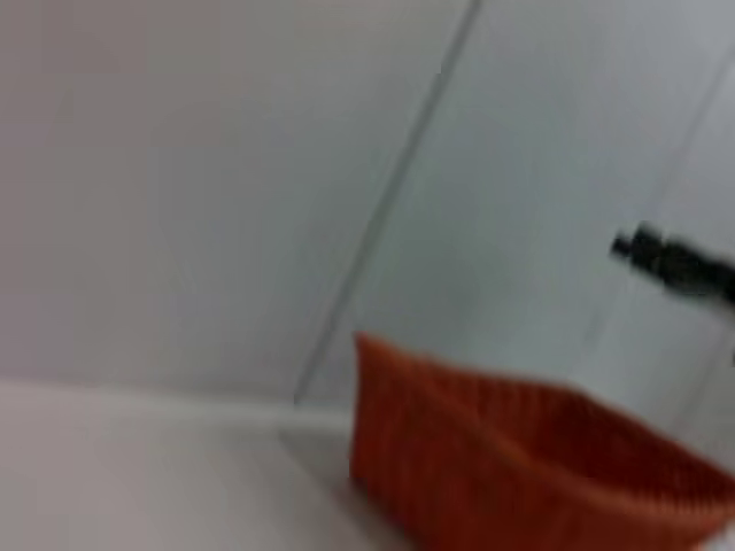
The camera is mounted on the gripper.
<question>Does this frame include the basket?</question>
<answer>Yes</answer>
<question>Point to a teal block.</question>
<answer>I can't answer that: there isn't a teal block in the photo.</answer>
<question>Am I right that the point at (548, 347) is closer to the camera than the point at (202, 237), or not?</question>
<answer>No</answer>
